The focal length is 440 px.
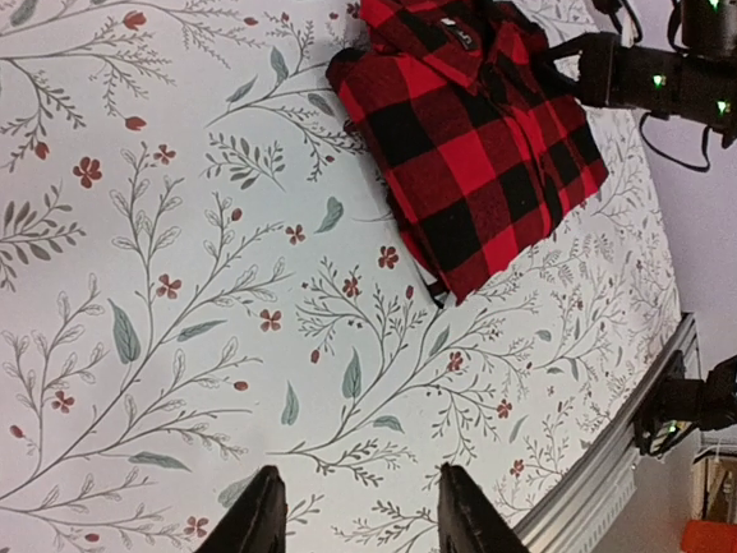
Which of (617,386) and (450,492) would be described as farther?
(617,386)

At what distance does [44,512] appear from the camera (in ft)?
0.55

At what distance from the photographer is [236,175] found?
246mm

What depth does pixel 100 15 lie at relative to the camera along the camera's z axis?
20.2 centimetres

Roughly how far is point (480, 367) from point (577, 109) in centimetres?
27.1

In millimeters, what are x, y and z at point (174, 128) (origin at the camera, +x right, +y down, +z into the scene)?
(-113, -86, 227)

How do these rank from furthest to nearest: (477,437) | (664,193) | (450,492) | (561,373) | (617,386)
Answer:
(664,193) → (617,386) → (561,373) → (477,437) → (450,492)

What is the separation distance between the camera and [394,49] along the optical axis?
285mm

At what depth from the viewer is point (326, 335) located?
0.27 meters

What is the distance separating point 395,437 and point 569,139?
30.9cm

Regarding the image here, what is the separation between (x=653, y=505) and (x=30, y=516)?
2.508ft

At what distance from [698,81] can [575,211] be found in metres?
0.20

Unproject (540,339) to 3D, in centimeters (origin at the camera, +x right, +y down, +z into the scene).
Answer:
(15.9, 5.8, 37.9)

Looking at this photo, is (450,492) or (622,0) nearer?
(450,492)

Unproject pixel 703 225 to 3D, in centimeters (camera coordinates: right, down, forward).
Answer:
(55.1, -7.9, 56.8)

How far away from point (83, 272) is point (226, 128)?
4.70 inches

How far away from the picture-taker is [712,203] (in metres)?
0.54

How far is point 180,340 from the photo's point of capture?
221mm

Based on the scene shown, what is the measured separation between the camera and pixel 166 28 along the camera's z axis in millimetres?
226

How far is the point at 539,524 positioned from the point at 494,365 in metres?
0.19

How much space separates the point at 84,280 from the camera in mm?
196

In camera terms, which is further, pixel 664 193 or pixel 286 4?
pixel 664 193

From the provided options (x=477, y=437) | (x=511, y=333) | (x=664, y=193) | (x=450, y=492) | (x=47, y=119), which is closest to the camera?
(x=450, y=492)
